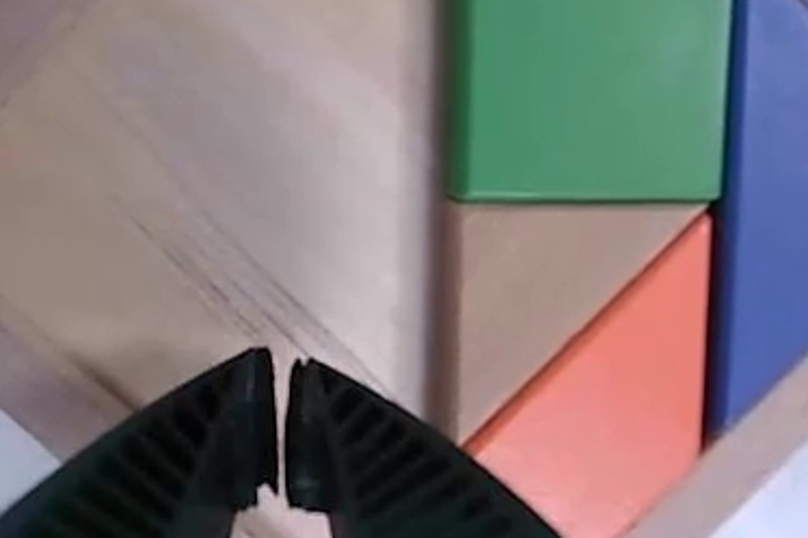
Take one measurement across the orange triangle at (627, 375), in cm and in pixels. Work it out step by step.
True span ~ 2.4 cm
Endpoints: (584, 330), (699, 451)
Apparent span = sqrt((699 - 584)**2 + (451 - 330)**2) = 167 px
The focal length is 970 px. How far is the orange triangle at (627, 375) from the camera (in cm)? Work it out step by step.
Distance = focal length * true span / apparent span = 970 * 2.4 / 167 = 13.9 cm
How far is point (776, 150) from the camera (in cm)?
12.8
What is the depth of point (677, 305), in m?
0.130
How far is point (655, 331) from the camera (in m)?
0.131
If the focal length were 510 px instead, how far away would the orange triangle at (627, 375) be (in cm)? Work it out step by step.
Distance = focal length * true span / apparent span = 510 * 2.4 / 167 = 7.3 cm
